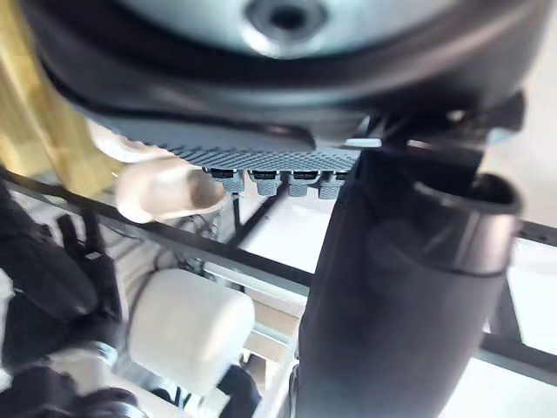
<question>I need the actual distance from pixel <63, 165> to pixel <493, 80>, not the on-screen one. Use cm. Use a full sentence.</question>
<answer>The distance separating pixel <63, 165> and pixel <493, 80> is roughly 53.1 cm.</answer>
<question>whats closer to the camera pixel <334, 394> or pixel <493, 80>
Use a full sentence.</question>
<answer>Of pixel <334, 394> and pixel <493, 80>, the lower depth value goes to pixel <493, 80>.</answer>
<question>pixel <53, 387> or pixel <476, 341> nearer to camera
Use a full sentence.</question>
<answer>When pixel <53, 387> and pixel <476, 341> are compared by distance to the camera, the closer is pixel <476, 341>.</answer>
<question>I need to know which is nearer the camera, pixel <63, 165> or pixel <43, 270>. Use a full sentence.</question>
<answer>Of pixel <63, 165> and pixel <43, 270>, the lower depth value goes to pixel <43, 270>.</answer>
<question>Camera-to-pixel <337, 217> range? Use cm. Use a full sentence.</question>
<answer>The camera's distance to pixel <337, 217> comes out to 6.4 cm.</answer>
